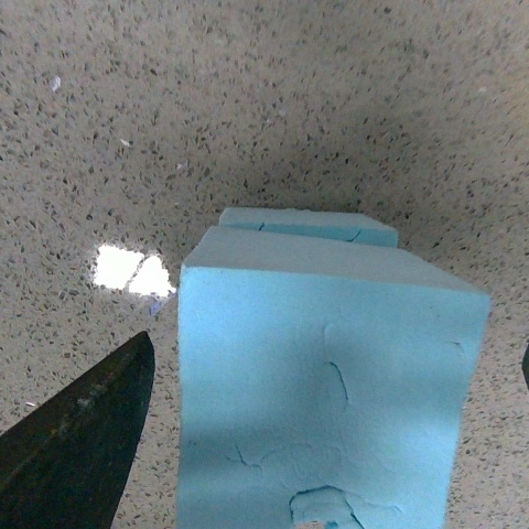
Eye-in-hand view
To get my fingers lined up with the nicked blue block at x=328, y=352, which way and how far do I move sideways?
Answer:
It comes to 0.4cm left.
